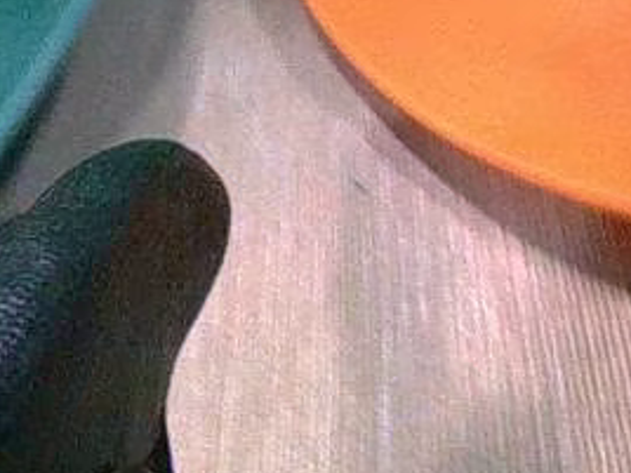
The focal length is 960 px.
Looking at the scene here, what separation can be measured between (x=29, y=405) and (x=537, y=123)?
0.389 ft

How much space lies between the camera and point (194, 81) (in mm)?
214

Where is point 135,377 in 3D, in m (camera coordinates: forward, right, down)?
(0.084, -0.015, 0.011)

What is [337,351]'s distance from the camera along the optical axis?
0.564ft

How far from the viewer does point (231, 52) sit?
21.4 centimetres

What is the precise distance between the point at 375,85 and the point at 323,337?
0.050 m

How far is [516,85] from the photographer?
6.79 inches

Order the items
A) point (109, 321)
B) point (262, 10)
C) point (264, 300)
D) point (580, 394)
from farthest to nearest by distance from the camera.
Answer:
point (262, 10) > point (264, 300) > point (580, 394) > point (109, 321)

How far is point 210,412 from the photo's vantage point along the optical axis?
0.578ft

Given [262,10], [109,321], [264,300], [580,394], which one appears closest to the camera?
[109,321]

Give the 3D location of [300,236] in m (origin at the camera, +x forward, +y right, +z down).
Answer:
(0.185, -0.003, 0.000)

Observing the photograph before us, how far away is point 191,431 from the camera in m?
0.176

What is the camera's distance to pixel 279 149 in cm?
19.6

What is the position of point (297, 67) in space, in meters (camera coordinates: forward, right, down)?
(0.204, -0.004, -0.036)

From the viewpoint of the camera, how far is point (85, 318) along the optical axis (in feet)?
0.244

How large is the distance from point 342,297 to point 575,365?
4.4 centimetres

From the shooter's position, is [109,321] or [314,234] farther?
[314,234]

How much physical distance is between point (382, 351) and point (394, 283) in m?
0.012

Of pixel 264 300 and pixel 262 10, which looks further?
pixel 262 10

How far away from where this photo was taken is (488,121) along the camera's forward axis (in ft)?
0.557

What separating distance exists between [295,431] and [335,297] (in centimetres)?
2.4

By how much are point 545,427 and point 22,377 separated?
0.103 metres
